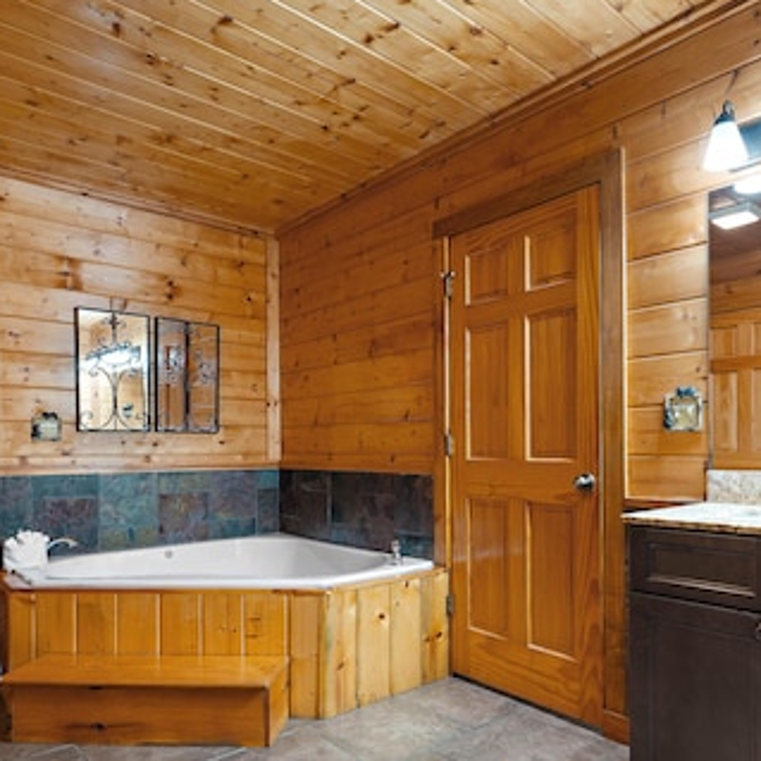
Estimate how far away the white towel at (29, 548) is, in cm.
304.1
